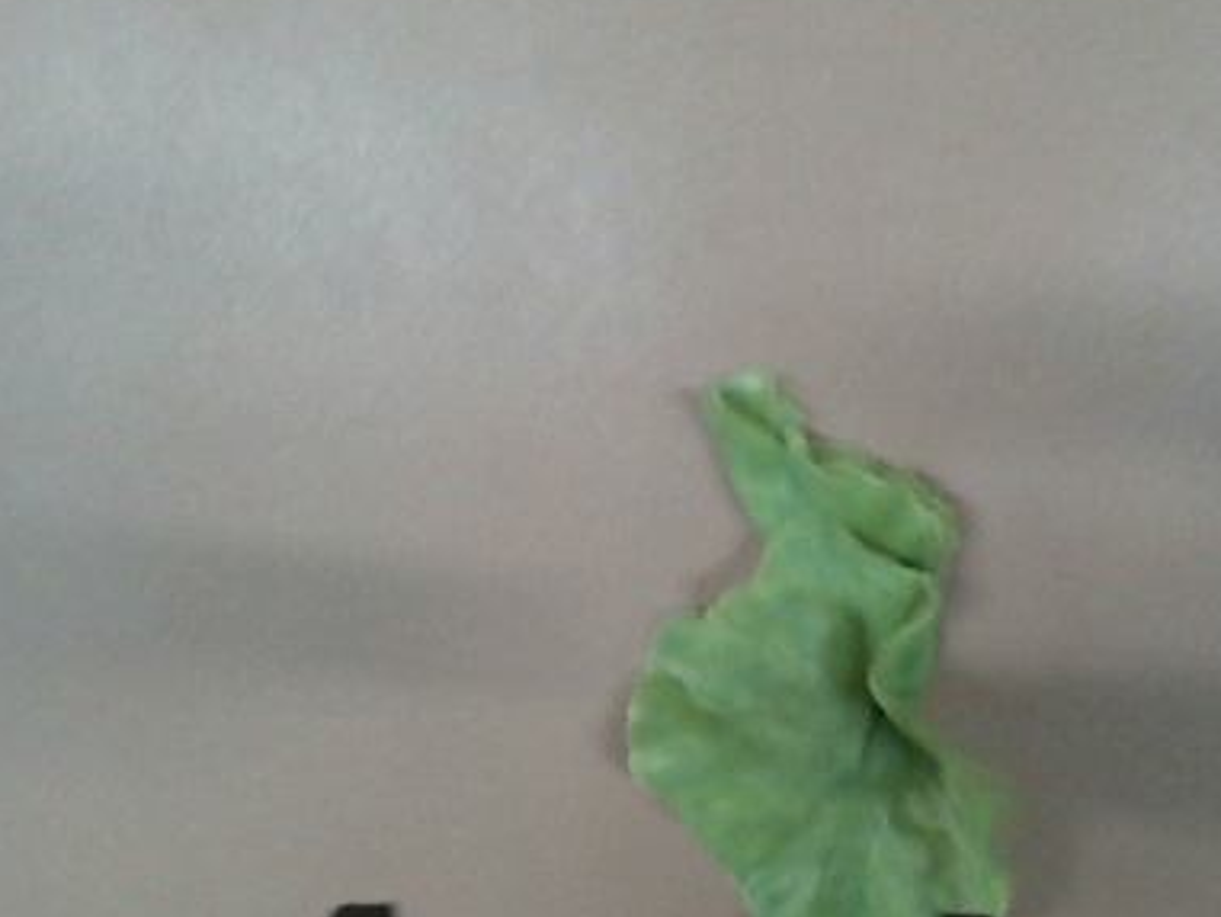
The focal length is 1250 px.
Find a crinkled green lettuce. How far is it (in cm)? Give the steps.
Position in the image: (780, 732)
Endpoints: (633, 700), (934, 651)
Apparent size = √((934 - 633)² + (700 - 651)²) = 305 px
True size ≈ 7.4 cm
Depth = focal length · true size / apparent size = 1250 · 7.4 / 305 = 30.3 cm
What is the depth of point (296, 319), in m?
0.30
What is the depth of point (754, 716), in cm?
30.0
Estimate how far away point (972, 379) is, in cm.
29.1
